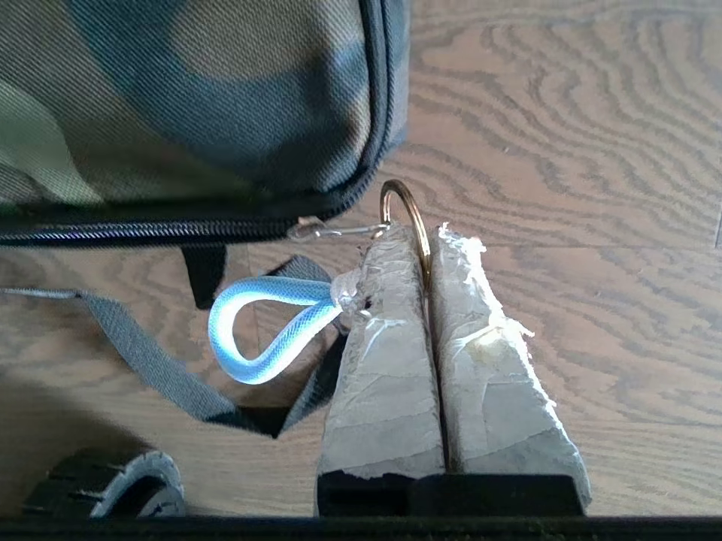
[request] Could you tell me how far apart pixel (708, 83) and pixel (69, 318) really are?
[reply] It's about 0.476 m.
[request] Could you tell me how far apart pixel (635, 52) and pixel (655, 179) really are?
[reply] It's about 0.077 m.
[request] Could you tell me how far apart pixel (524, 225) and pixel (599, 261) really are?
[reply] It's about 0.055 m.
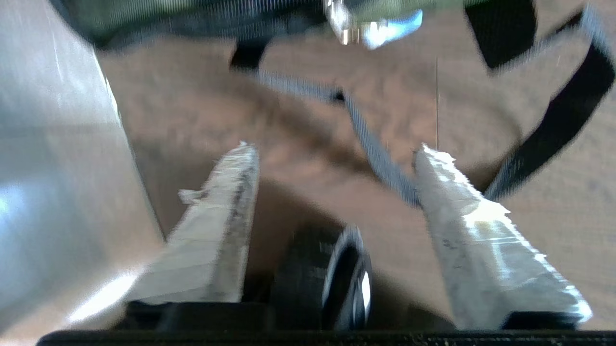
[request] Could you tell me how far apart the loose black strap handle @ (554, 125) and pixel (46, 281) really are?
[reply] It's about 1.194 m.
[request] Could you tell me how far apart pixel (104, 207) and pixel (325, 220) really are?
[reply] It's about 0.472 m.
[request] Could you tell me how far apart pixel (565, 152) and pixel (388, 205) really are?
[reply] It's about 0.163 m.
